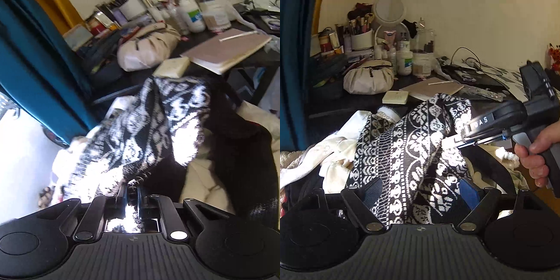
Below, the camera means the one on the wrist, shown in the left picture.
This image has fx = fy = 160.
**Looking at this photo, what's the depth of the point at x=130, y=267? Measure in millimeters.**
38

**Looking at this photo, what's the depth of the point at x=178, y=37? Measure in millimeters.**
491

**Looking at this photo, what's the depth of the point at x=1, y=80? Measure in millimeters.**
364

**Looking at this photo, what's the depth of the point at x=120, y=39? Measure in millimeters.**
536

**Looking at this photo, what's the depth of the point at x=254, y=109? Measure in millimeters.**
392

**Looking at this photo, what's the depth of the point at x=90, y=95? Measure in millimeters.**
620

